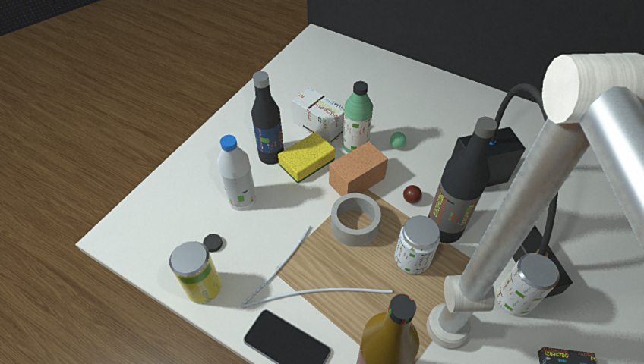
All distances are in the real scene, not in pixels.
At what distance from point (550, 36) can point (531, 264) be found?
566 mm

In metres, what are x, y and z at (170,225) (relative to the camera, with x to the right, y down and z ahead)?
(-0.313, 0.090, 0.926)

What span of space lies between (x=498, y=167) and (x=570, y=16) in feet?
1.20

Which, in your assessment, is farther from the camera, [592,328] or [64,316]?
[64,316]

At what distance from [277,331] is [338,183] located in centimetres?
32.4

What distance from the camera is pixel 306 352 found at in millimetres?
763

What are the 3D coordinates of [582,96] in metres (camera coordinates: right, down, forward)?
(0.194, -0.064, 0.334)

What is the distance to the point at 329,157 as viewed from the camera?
3.306 ft

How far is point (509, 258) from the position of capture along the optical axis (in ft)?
1.79

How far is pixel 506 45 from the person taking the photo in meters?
1.08

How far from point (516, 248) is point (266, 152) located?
1.963ft

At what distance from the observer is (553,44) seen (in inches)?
40.19

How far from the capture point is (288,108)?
1137 millimetres

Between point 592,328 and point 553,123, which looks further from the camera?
point 592,328

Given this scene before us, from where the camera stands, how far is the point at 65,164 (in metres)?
1.94

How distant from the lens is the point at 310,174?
1000mm

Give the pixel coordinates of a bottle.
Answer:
[391, 334]

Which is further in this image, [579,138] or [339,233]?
[339,233]

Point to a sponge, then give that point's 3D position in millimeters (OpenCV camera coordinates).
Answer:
[306, 157], at (-34, -54, 988)
